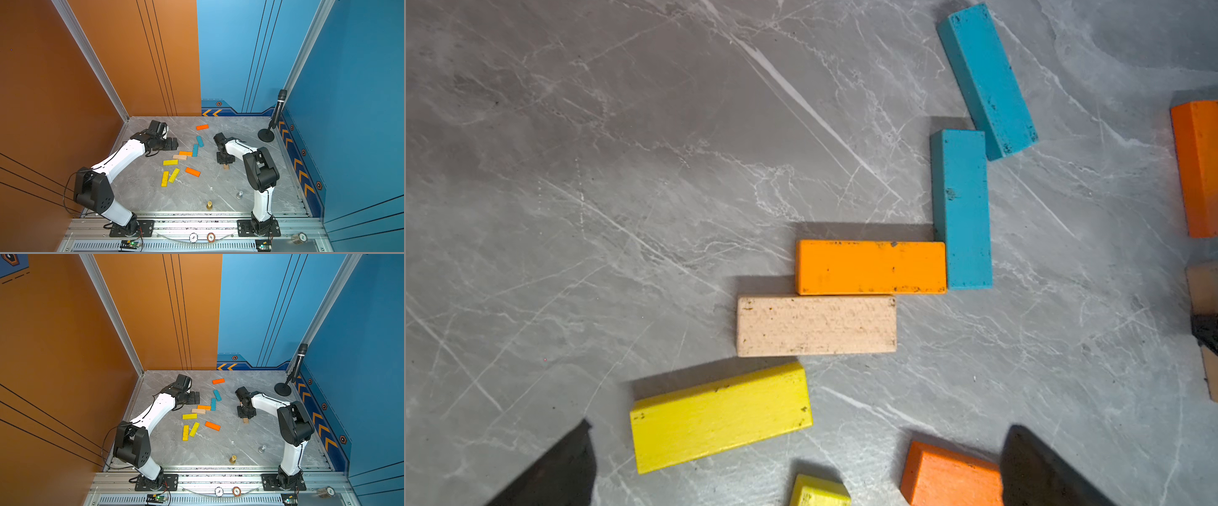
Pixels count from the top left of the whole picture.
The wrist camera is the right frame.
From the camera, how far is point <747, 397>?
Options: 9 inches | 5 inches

9 inches

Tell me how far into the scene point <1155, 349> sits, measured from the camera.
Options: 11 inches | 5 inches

11 inches

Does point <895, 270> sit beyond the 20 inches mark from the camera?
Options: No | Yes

No

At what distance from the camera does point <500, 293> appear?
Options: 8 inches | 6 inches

8 inches

